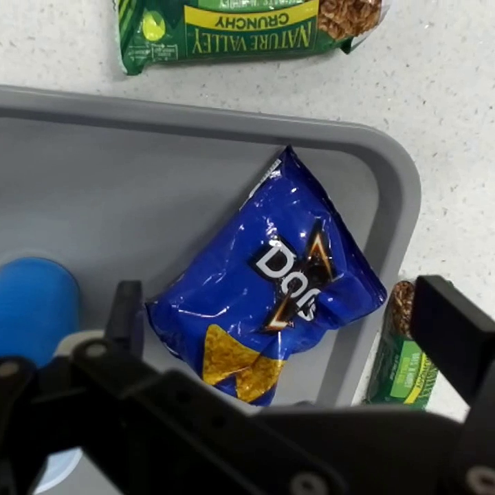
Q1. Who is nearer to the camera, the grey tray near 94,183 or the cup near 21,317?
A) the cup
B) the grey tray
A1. A)

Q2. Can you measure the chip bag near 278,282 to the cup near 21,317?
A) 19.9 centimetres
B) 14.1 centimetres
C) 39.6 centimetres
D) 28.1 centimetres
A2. B)

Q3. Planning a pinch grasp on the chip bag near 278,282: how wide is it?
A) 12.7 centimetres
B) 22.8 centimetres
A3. A)

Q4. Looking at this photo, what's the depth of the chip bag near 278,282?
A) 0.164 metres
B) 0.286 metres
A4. B)

